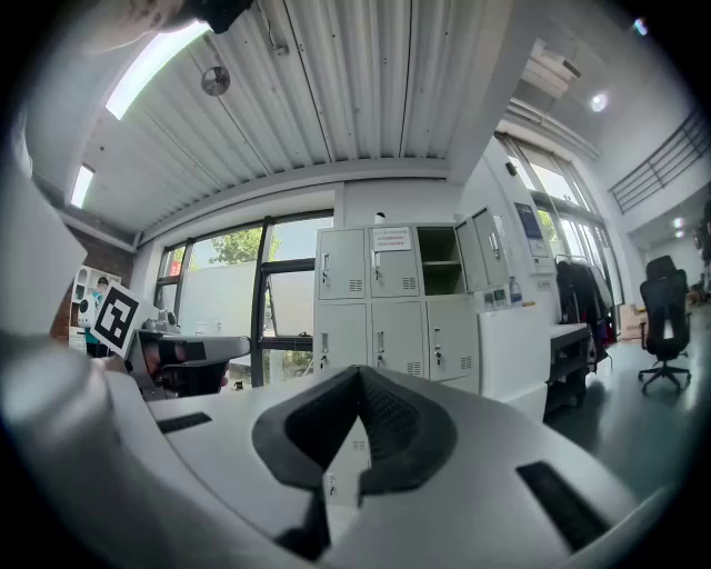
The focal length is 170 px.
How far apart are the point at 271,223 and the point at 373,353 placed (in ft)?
6.53

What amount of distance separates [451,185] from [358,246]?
4.752 feet

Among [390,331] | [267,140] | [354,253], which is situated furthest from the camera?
[267,140]

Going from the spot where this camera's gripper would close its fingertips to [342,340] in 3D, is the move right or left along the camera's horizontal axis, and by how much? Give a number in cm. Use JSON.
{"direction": "left", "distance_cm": 7.2}

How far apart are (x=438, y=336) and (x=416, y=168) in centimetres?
161.5

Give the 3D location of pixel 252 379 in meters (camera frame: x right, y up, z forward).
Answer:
(-1.156, -1.051, 1.520)

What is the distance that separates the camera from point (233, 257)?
1971mm

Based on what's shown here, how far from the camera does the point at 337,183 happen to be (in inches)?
64.09

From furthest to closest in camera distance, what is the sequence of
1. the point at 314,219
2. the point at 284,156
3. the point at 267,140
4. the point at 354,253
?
the point at 314,219 → the point at 284,156 → the point at 267,140 → the point at 354,253

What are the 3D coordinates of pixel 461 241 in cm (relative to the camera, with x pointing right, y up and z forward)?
(62.1, 25.4, 89.5)

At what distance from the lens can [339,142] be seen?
1.36 metres

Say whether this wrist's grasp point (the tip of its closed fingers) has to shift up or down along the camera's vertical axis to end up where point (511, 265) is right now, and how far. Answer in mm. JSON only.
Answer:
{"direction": "up", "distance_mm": 180}

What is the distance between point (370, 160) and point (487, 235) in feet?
4.70

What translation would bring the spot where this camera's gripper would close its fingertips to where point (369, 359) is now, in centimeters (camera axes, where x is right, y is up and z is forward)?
(6.6, -33.3, 70.5)

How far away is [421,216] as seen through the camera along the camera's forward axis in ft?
4.84

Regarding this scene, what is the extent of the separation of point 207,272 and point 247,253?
791 mm

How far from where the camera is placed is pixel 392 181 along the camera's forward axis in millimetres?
1597

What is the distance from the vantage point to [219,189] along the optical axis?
168.8cm

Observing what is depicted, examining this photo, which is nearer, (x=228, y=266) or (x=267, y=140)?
(x=267, y=140)

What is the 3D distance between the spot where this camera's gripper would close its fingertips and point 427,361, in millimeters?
836

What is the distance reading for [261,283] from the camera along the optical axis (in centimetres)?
174.3

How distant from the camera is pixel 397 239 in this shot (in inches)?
37.39

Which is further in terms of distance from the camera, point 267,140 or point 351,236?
point 267,140

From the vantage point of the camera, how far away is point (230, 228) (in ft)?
6.72

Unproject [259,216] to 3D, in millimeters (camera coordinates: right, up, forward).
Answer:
(-1276, 882, 1905)

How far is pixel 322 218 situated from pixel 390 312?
151.2 centimetres

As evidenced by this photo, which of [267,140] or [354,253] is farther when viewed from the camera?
[267,140]
